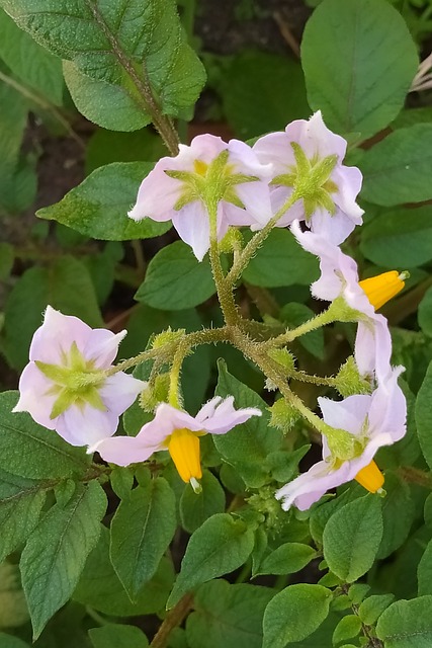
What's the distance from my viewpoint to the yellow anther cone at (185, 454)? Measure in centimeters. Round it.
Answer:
Estimated at 21 cm.
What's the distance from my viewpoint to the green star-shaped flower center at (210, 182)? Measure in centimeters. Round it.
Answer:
Estimated at 21 cm.
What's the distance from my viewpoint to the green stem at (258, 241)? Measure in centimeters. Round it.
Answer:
Estimated at 21 cm.
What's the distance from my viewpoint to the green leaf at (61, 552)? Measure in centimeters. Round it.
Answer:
Estimated at 23 cm.
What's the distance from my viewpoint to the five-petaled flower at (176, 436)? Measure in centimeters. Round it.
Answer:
Estimated at 21 cm.
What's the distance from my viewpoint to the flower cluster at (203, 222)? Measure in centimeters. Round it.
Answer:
Estimated at 22 cm.
